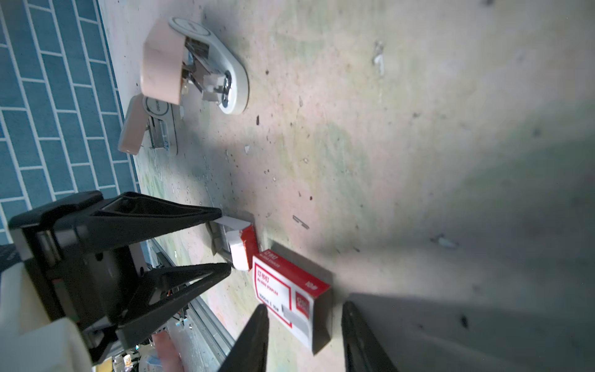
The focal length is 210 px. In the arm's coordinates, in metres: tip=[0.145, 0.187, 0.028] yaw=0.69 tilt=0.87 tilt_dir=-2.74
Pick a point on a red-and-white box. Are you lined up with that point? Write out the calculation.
Red-and-white box: pixel (296, 296)
Spot straight below the gripper: (304, 311)
Offset right in the picture ≈ -0.005 m
Offset up in the picture ≈ 0.004 m
Picture right, in the arm's axes = (cos(yaw), sin(yaw)) = (cos(0.69), sin(0.69)) = (0.771, 0.637)
Picture up, in the arm's axes = (-sin(yaw), cos(yaw)) = (-0.637, 0.771)
Move = offset right × picture right + offset up × picture up = -0.005 × (0.771, 0.637) + 0.004 × (-0.637, 0.771) = (-0.006, 0.000) m
Target = tip + move = (0.145, 0.187) + (-0.006, 0.000) = (0.139, 0.187) m
Length of the move = √((-0.006)² + 0.000²) = 0.006 m
Lined up (within 0.02 m)? 0.006 < 0.02, so yes
